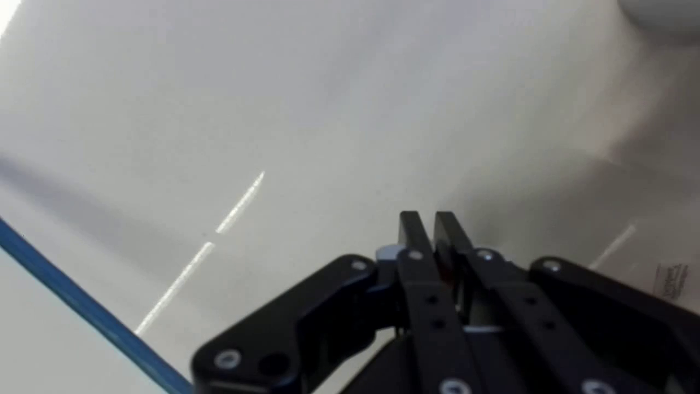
From where the camera sits, does pixel 71,348 lie nearer than pixel 648,23?
Nope
How much distance lies between pixel 71,348 and pixel 13,148, point to point, in m? Roughly is fine. Use a full sentence.
distance from pixel 71,348 to pixel 13,148 is roughly 0.12 m
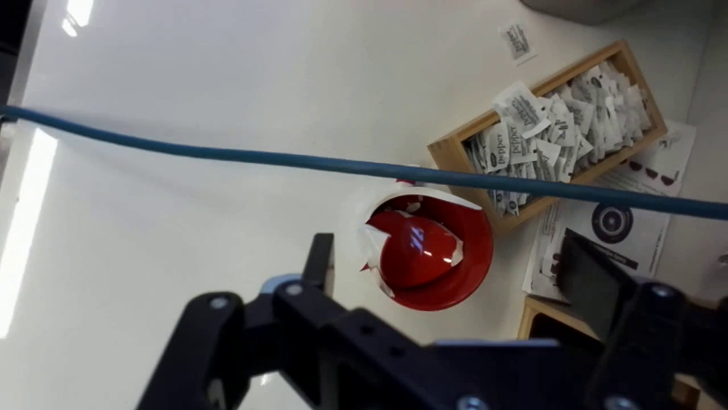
From where the camera sits, does pixel 441,390 lie nearer than pixel 455,165?
Yep
How much distance lies between pixel 441,390 and pixel 259,315, point to point, in m? Roughly is fine. Use a full sentence.
distance from pixel 441,390 to pixel 259,315 is roughly 0.06 m
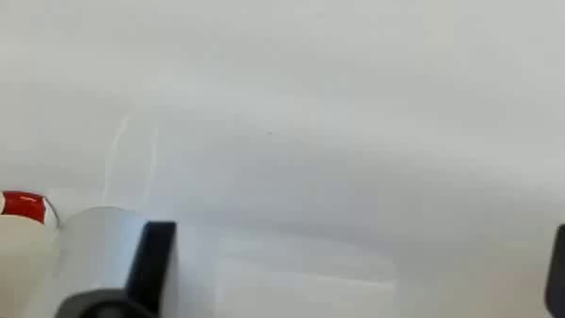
How much distance lies between pixel 63,178 and pixel 203,61, point to point, in m? Roughly is fine. Use a full sentence.
distance from pixel 63,178 to pixel 203,61 is roughly 0.12 m
